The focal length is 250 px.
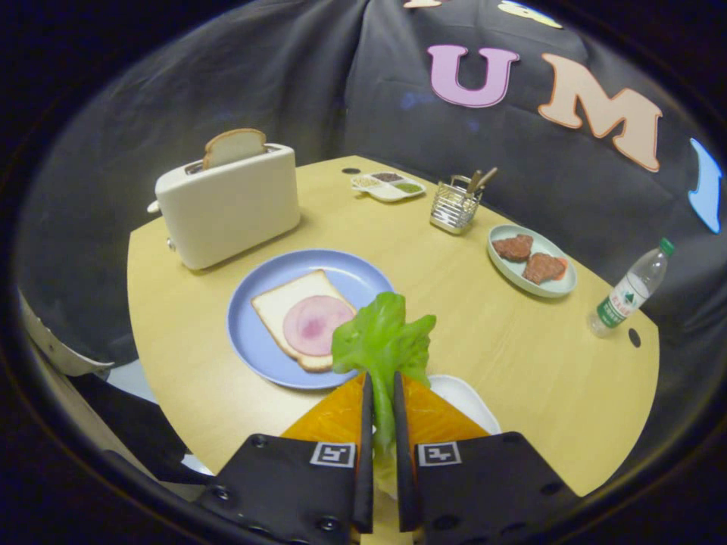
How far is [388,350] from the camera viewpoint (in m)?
0.149

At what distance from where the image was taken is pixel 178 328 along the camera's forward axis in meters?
0.263

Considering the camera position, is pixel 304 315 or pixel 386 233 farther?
pixel 386 233

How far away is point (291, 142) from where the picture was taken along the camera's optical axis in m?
0.788

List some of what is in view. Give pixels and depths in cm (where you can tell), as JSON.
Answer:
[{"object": "blue plate", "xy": [351, 272], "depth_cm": 34.0}, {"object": "small condiment tray", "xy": [388, 185], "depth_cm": 57.8}, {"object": "wire utensil holder", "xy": [453, 206]}, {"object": "cream toaster", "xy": [230, 208], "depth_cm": 30.9}, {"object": "leafy greens", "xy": [382, 337]}, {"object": "round pink ham slice", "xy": [316, 324], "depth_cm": 26.2}]

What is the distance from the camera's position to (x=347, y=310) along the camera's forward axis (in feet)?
0.914

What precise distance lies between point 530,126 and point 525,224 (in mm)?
337

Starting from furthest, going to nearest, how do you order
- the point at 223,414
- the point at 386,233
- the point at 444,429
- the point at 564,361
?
the point at 386,233 > the point at 564,361 > the point at 223,414 > the point at 444,429

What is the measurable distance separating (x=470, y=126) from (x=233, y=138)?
2.083ft

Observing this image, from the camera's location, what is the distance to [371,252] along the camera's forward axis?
0.404 metres

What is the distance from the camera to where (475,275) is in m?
0.380

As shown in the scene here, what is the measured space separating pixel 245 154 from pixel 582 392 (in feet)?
2.063

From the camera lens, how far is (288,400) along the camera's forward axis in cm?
22.0

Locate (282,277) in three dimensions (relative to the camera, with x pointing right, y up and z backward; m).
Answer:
(-0.112, -0.007, -0.331)

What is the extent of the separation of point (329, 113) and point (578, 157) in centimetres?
87.3

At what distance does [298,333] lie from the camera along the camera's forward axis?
252 millimetres

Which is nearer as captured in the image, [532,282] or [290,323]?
[290,323]

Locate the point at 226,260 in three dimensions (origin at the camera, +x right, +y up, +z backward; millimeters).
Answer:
(-228, 25, -367)
